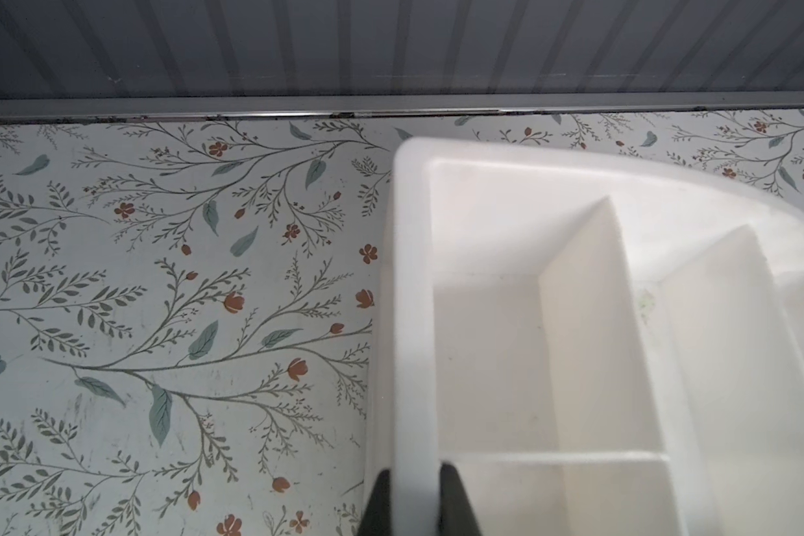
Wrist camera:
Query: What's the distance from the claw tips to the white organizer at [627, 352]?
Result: 8.5 cm
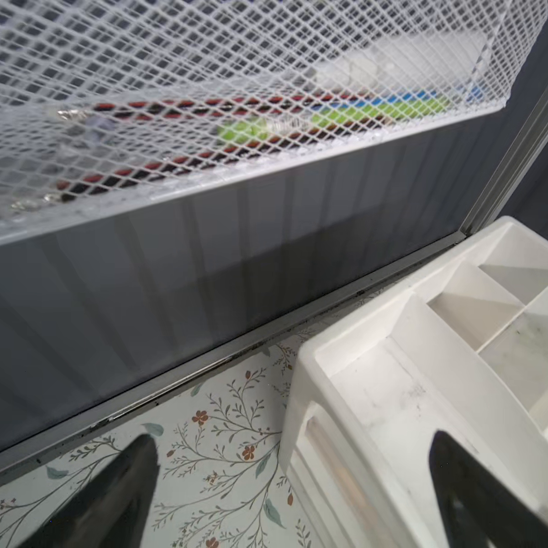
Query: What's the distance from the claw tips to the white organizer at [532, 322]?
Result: 28.4 cm
